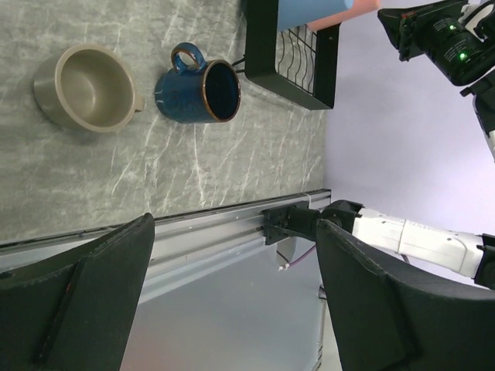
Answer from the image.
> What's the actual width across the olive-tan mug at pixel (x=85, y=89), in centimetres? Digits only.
7.3
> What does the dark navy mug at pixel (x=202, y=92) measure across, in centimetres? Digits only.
8.7
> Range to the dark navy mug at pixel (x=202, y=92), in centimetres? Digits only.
29.5
